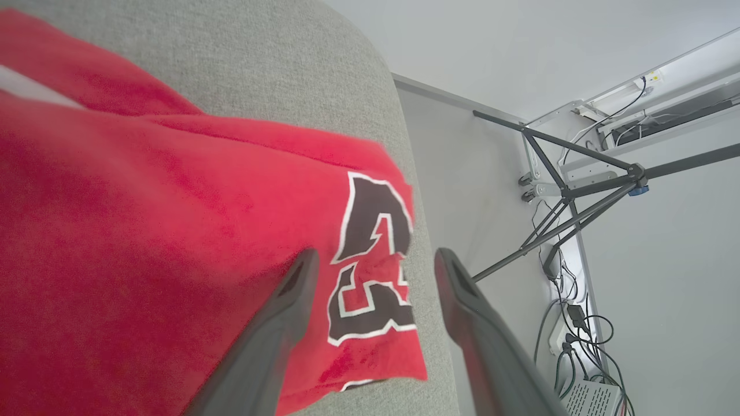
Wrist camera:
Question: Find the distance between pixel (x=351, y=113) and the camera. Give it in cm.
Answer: 24.1 centimeters.

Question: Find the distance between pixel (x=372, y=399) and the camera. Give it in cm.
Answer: 18.6 centimeters.

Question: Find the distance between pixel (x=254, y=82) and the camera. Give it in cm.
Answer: 20.2 centimeters.

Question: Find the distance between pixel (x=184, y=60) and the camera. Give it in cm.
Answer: 18.0 centimeters.

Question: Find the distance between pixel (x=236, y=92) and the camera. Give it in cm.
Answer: 19.4 centimeters.

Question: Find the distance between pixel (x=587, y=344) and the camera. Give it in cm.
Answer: 114.5 centimeters.

